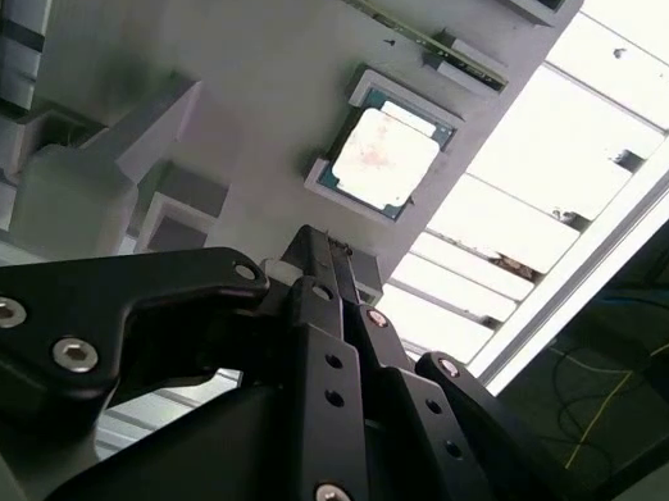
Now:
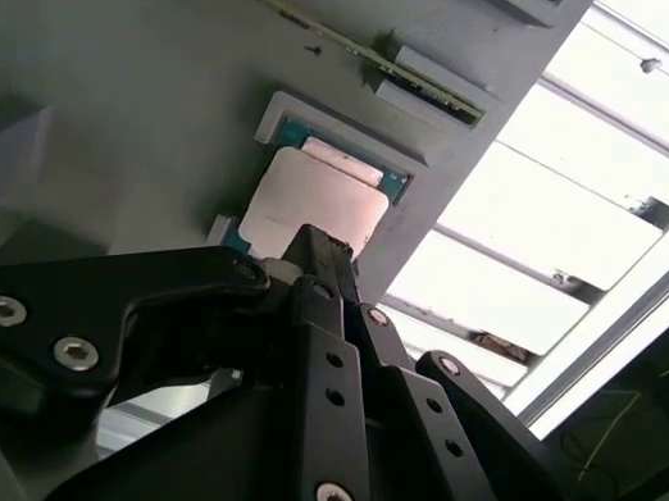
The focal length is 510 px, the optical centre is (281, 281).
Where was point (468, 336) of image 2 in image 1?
[488, 260]
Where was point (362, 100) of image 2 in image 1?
[422, 76]
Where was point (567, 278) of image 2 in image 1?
[563, 213]
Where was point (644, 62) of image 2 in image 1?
[616, 50]
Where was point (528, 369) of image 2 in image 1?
[534, 285]
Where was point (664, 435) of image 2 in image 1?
[654, 412]
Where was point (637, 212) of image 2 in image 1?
[615, 160]
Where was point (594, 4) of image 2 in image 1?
[580, 11]
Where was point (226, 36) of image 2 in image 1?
[330, 32]
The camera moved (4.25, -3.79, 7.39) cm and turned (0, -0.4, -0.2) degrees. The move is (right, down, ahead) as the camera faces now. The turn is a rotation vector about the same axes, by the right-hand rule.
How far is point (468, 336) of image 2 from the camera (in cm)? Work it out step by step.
In image 1: (488, 260)
Lens distortion: small
Corrected for the turn = (488, 260) rotated by (0, 0.4, 0.2) degrees = (492, 261)
Shift in y = 261 - 336 = -75 px
Pixels from centre = 261 - 281 = -20 px
Depth = (focal length * move down - pixels from centre * move ahead) / shift = (510 * (-3.79) - (-20) * 7.39) / (-75) = (-1932.9 - (-147.8)) / (-75) = -1785.1 / (-75) = 23.8 cm
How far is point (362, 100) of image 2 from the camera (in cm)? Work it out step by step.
In image 1: (422, 76)
Lens distortion: small
Corrected for the turn = (422, 76) rotated by (0, 0.4, 0.2) degrees = (427, 76)
Shift in x = 427 - 362 = 65 px
Pixels from centre = 427 - 281 = 146 px
Depth = (focal length * move right - pixels from centre * move ahead) / shift = (510 * 4.25 - 146 * 7.39) / 65 = (2167.5 - 1078.94) / 65 = 1088.56 / 65 = 16.7 cm
